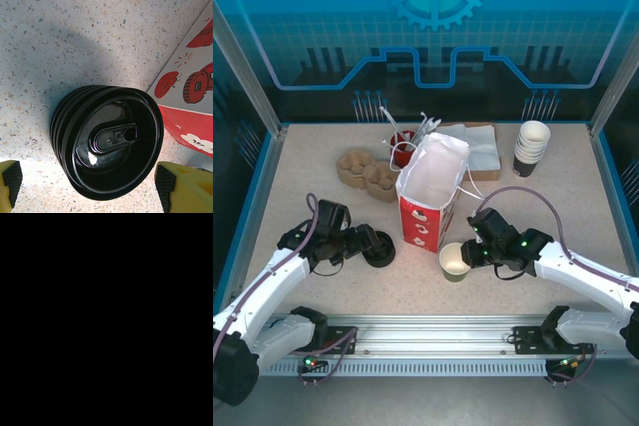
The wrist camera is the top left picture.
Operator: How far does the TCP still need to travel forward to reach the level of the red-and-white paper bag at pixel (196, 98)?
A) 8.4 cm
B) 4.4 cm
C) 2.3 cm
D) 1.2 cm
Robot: A
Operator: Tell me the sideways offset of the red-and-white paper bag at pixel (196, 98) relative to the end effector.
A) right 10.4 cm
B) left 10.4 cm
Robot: A
